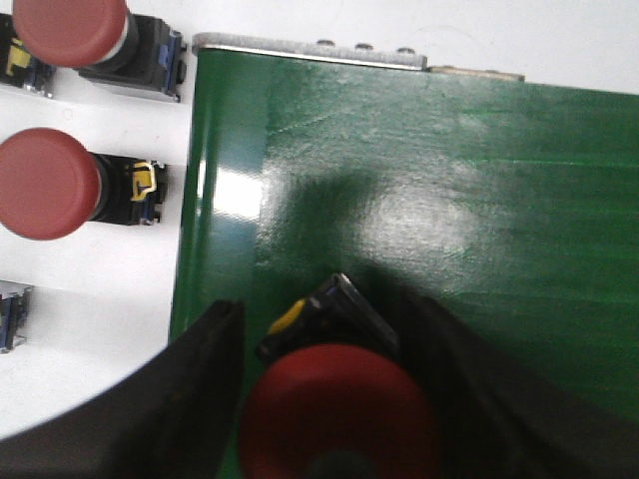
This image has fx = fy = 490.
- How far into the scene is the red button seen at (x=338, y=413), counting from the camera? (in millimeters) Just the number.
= 96
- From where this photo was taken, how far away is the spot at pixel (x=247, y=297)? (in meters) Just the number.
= 0.169
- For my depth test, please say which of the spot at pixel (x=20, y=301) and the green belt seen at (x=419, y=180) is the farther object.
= spot at pixel (x=20, y=301)
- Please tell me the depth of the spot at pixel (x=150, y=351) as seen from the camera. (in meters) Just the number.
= 0.239
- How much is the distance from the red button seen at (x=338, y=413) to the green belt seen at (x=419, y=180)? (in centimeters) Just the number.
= 9.1
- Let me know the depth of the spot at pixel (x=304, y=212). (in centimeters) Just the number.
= 16.7
